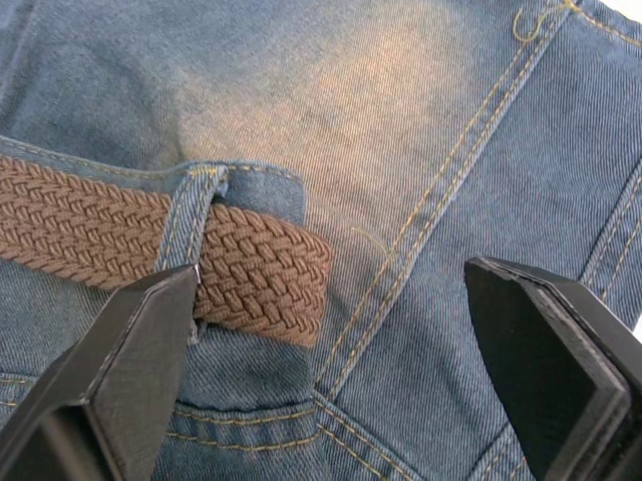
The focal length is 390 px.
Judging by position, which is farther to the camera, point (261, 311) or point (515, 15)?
point (515, 15)

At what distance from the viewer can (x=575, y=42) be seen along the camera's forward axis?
14.7cm

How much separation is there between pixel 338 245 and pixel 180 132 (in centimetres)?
6.8

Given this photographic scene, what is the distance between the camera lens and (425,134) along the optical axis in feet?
0.47

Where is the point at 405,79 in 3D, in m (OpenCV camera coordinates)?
(0.032, -0.060, 0.150)

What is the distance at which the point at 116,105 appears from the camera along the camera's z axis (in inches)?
5.62

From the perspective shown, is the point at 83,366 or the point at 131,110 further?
the point at 131,110

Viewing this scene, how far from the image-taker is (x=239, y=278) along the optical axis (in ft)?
0.35

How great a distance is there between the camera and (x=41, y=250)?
0.382 ft

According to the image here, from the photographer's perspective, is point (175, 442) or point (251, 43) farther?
point (251, 43)

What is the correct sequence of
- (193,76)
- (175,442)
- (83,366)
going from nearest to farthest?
(83,366) < (175,442) < (193,76)

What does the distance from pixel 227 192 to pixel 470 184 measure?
81mm

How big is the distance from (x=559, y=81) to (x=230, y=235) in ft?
0.43

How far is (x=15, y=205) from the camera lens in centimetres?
12.0

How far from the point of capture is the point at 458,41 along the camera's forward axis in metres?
0.15

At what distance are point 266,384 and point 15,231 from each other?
8.9 cm

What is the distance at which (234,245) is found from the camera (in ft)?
0.36

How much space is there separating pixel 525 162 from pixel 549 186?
1.1 cm

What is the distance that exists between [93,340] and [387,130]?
116mm

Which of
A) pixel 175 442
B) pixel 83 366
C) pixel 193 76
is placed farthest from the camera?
pixel 193 76

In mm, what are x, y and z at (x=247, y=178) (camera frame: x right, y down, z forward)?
(-23, -18, 120)

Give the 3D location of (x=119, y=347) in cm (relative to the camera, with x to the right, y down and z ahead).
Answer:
(-3.3, 1.8, 6.4)

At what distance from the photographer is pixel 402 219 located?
0.14 m
